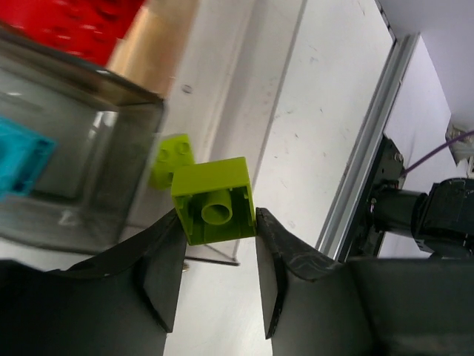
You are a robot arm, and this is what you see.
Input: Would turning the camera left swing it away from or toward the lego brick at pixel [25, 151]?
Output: Toward
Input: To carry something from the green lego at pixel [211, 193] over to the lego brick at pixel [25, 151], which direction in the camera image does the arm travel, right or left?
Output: Left
